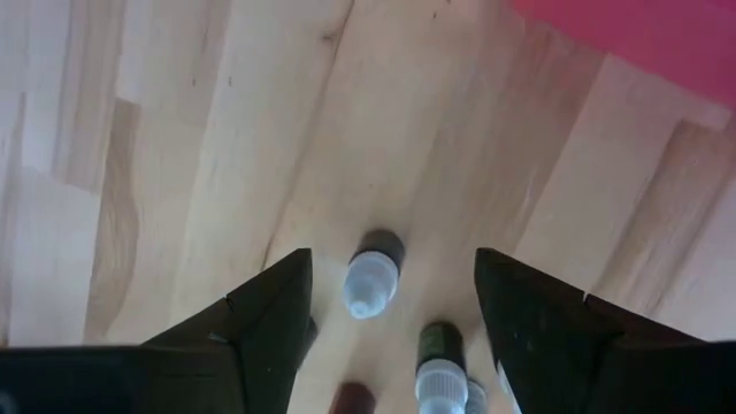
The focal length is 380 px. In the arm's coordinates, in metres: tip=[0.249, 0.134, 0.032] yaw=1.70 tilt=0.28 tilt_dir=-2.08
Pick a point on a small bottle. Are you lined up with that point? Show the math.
Small bottle: at (374, 269)
Spot straight below the gripper: (416, 233)
Gap right in the picture ≈ -0.011 m
Gap up in the picture ≈ -0.004 m
Picture right, in the arm's axes = (cos(yaw), sin(yaw)) = (cos(1.70), sin(1.70)) = (-0.129, 0.992)
Picture up, in the arm's axes = (-sin(yaw), cos(yaw)) = (-0.992, -0.129)
Move = gap right × picture right + gap up × picture up = -0.011 × (-0.129, 0.992) + (-0.004) × (-0.992, -0.129) = (0.005, -0.010) m
Target = tip + move = (0.249, 0.134) + (0.005, -0.010) = (0.254, 0.124) m
Length of the move = √(0.005² + (-0.010)²) = 0.011 m
Lined up (within 0.02 m)? 0.011 < 0.02, so yes
